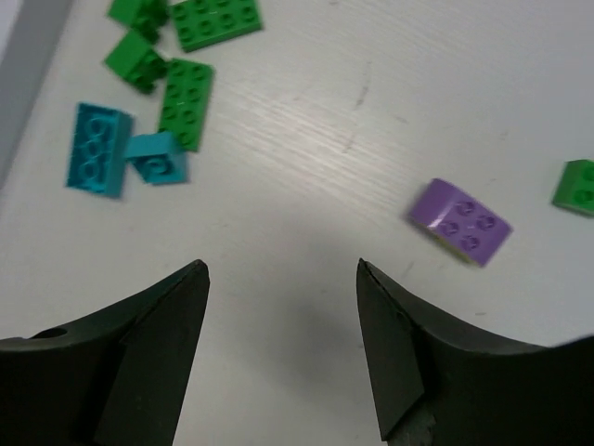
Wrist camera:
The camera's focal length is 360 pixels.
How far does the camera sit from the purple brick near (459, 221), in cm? ~22.9 cm
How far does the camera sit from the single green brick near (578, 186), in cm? ~24.2 cm
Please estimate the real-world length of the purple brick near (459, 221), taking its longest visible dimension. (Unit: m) ~0.060 m
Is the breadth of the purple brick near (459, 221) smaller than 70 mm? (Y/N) Y
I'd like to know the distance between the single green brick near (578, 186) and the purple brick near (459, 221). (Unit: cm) ~9.1 cm
